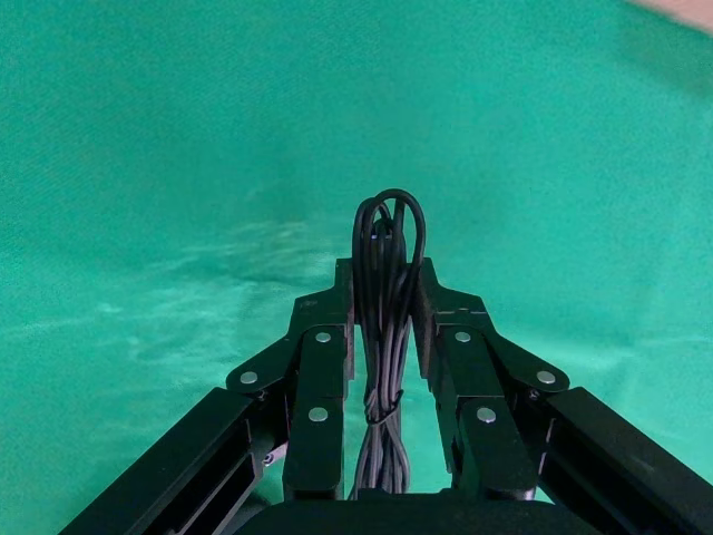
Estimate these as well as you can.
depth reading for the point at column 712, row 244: 25.0 cm
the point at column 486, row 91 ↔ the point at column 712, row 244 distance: 15.0 cm
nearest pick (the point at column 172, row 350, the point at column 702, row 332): the point at column 172, row 350
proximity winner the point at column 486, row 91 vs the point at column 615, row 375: the point at column 486, row 91
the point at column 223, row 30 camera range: 18.1 cm
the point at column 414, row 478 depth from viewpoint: 23.6 cm
